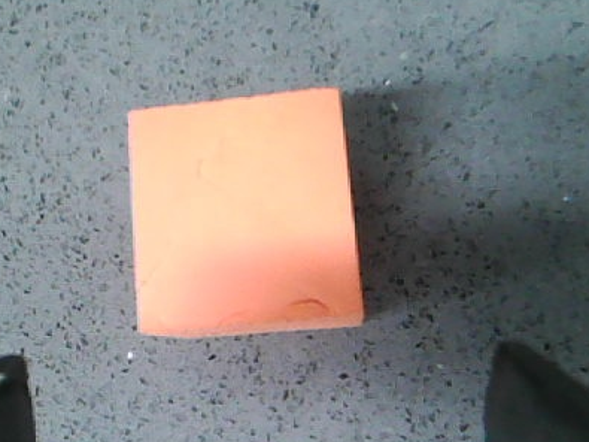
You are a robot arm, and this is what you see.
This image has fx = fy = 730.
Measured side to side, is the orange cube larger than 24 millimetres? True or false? true
